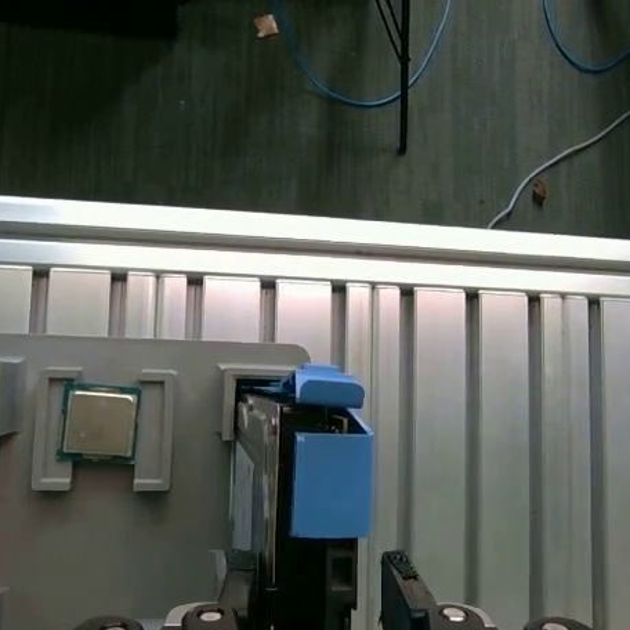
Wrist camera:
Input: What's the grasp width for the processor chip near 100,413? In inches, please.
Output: around 1.4 in
